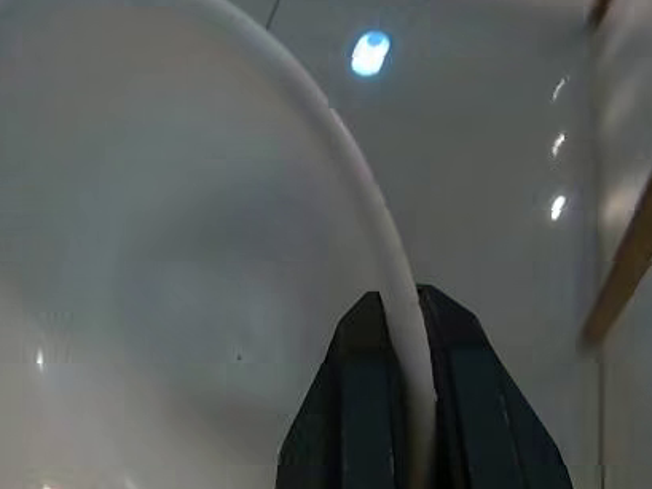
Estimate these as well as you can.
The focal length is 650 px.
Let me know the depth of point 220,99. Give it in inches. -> around 4 inches
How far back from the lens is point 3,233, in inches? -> around 6 inches
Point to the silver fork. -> I can't find the silver fork in this picture.
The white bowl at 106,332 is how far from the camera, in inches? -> around 6 inches
